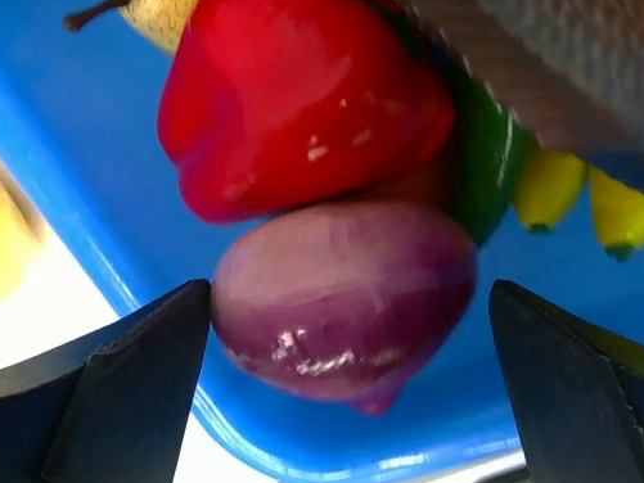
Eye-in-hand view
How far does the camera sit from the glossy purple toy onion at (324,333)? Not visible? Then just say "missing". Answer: Roughly 12.2 cm
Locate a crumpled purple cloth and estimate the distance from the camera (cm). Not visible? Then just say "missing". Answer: missing
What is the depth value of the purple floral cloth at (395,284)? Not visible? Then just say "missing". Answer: missing
